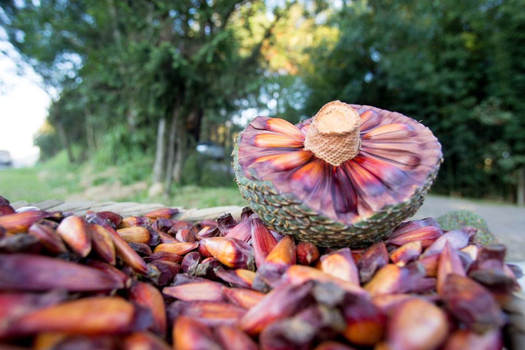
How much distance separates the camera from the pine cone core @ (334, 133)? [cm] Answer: Somewhere near 28.1 cm.
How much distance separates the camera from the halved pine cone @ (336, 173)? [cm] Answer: Somewhere near 29.6 cm.
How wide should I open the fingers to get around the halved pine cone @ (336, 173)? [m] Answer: Close to 0.164 m.
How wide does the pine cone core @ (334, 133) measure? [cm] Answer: 4.3 cm wide.
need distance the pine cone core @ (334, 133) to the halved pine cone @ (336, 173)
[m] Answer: Looks like 0.035 m.
